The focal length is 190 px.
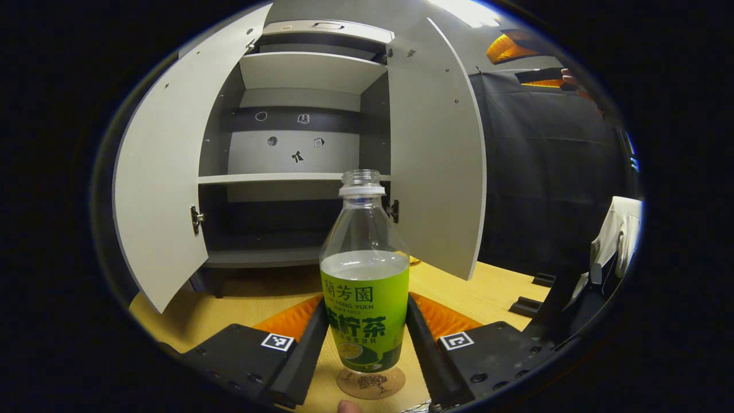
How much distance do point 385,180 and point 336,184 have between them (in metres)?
0.258

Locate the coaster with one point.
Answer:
[370,382]

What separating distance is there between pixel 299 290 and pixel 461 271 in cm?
39.1

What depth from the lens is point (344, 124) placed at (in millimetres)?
666

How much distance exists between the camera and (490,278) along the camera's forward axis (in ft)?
1.478

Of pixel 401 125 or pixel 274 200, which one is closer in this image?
pixel 401 125

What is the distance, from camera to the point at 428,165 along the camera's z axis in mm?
341

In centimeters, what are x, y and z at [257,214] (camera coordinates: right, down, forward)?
(-38.0, 1.7, 56.0)

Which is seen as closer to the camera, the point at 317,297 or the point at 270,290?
the point at 317,297

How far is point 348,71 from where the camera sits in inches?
18.66

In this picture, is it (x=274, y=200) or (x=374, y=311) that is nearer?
(x=374, y=311)

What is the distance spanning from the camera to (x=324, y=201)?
25.73 inches

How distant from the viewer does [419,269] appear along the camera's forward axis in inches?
21.88

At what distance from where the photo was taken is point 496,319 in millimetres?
261

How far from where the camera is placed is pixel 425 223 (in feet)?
1.167

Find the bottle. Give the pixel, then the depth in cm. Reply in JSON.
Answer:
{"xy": [365, 298], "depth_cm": 9.4}

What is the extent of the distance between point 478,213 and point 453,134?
15.9cm

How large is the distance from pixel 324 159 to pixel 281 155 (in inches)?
6.44

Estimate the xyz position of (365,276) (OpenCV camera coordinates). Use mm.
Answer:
(0, 42, 95)
